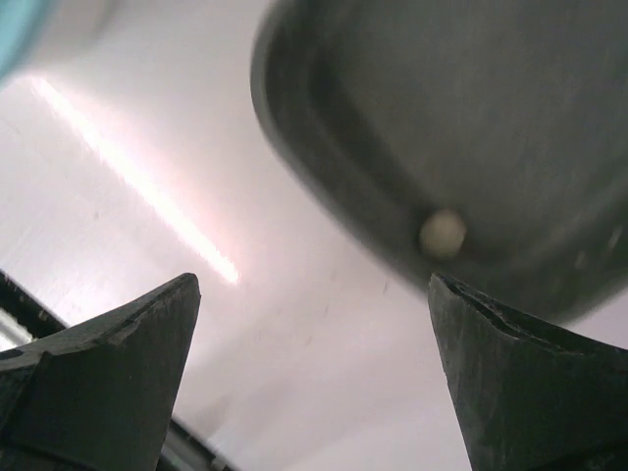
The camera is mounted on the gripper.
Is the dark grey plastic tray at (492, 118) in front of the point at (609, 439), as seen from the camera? no
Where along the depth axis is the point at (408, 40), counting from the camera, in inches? approx. 9.6 in
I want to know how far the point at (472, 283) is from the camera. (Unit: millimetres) approx. 284 mm
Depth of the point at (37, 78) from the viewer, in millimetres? approx. 270 mm
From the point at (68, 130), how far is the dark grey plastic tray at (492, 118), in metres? approx. 0.303 m
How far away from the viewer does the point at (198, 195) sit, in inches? approx. 11.4 in
